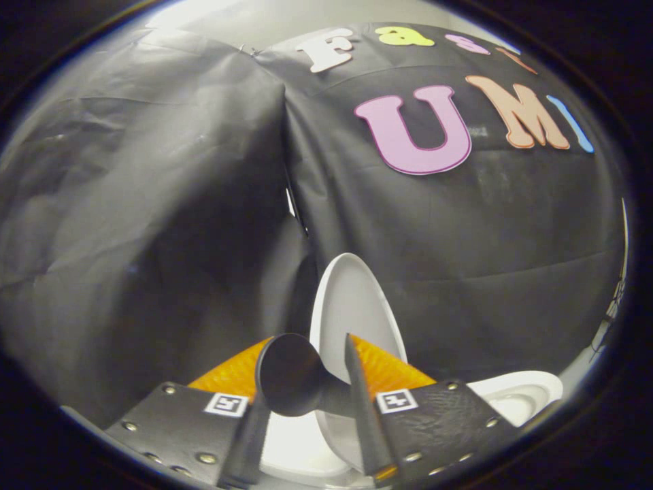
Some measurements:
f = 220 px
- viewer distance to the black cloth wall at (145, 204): 26 cm
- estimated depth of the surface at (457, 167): 51 cm
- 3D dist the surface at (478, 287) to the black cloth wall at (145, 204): 80 cm
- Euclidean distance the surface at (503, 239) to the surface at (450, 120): 42 cm
